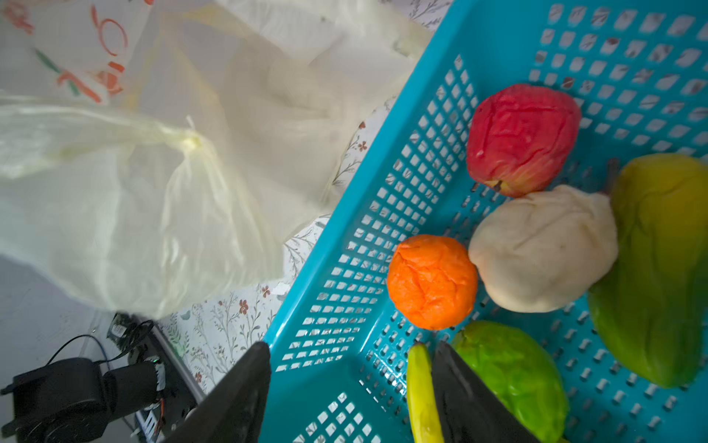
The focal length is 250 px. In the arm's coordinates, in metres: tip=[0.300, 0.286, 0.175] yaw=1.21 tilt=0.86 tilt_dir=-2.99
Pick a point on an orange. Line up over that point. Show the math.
Orange: pixel (431, 282)
Going straight down, the gripper lands at: (420, 321)
Gap right in the picture: about 0.011 m
Gap up in the picture: about 0.027 m
Picture right, in the arm's axes = (cos(yaw), sin(yaw)) = (cos(1.21), sin(1.21)) = (0.353, 0.936)
Picture up, in the arm's axes = (-sin(yaw), cos(yaw)) = (-0.936, 0.353)
Move = gap right * picture right + gap up * picture up = 0.011 * (0.353, 0.936) + 0.027 * (-0.936, 0.353) = (-0.021, 0.020) m
Target = tip + move = (0.300, 0.286) + (-0.021, 0.020) = (0.279, 0.306) m
Distance to move = sqrt((-0.021)^2 + 0.020^2) = 0.029 m
Lined up before the move (within 0.02 m)? 0.029 >= 0.02, so no
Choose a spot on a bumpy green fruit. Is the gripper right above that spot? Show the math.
Bumpy green fruit: pixel (507, 359)
Going straight down, the gripper lands at: (420, 321)
Gap right in the picture: about 0.053 m
Gap up in the picture: about -0.015 m
Picture right, in the arm's axes = (cos(yaw), sin(yaw)) = (cos(1.21), sin(1.21)) = (0.353, 0.936)
Picture up, in the arm's axes = (-sin(yaw), cos(yaw)) = (-0.936, 0.353)
Move = gap right * picture right + gap up * picture up = 0.053 * (0.353, 0.936) + (-0.015) * (-0.936, 0.353) = (0.033, 0.044) m
Target = tip + move = (0.300, 0.286) + (0.033, 0.044) = (0.333, 0.330) m
Distance to move = sqrt(0.033^2 + 0.044^2) = 0.055 m
Lined up (within 0.02 m)? 0.055 >= 0.02, so no
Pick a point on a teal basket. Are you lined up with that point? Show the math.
Teal basket: pixel (623, 54)
Going straight down, the gripper lands at: (420, 321)
Gap right in the picture: about 0.131 m
Gap up in the picture: about 0.141 m
Picture right, in the arm's axes = (cos(yaw), sin(yaw)) = (cos(1.21), sin(1.21)) = (0.353, 0.936)
Picture up, in the arm's axes = (-sin(yaw), cos(yaw)) = (-0.936, 0.353)
Move = gap right * picture right + gap up * picture up = 0.131 * (0.353, 0.936) + 0.141 * (-0.936, 0.353) = (-0.086, 0.172) m
Target = tip + move = (0.300, 0.286) + (-0.086, 0.172) = (0.214, 0.458) m
Distance to move = sqrt((-0.086)^2 + 0.172^2) = 0.192 m
Lined up (within 0.02 m)? 0.192 >= 0.02, so no
